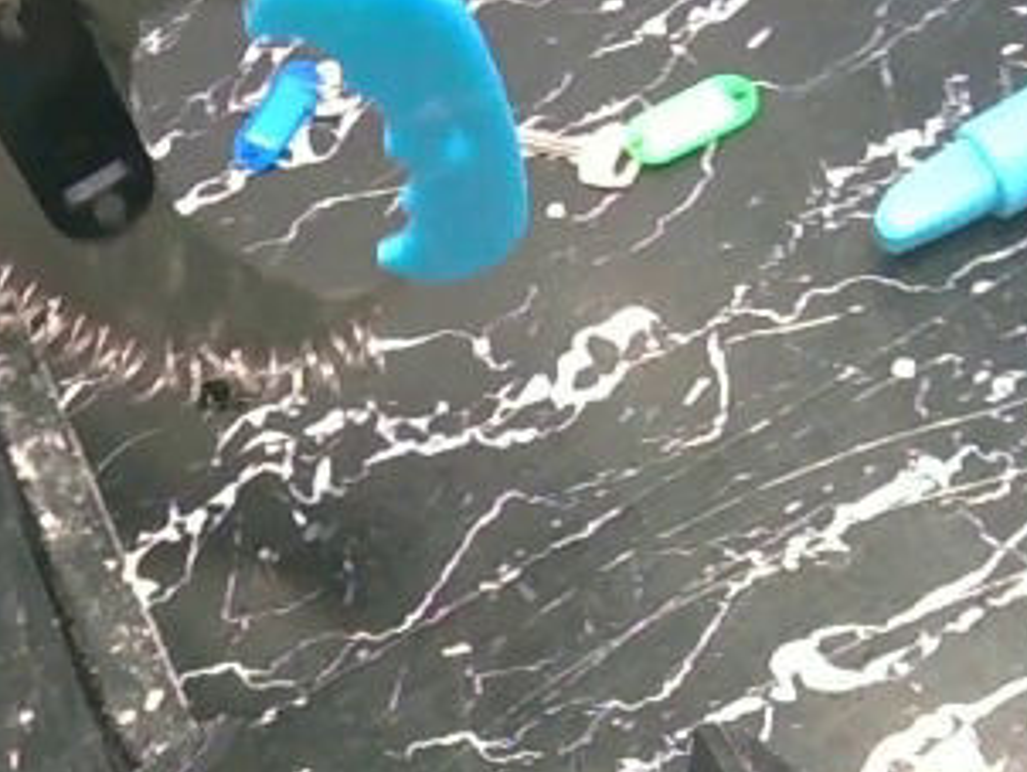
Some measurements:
Which direction, as seen by the camera, would carry the green key seen at (709,107) away from the black-tagged key seen at (39,73) rather than toward it: left or right? Answer in JSON.
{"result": "right"}
If the green key seen at (709,107) were slid straight up to the top edge of the photo, would it still be in the right half? Answer in JSON.
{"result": "yes"}
In a depth map coloured red for near and blue for far, would the black-tagged key seen at (39,73) be bluer than the green key seen at (709,107)? Answer in JSON.
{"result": "no"}
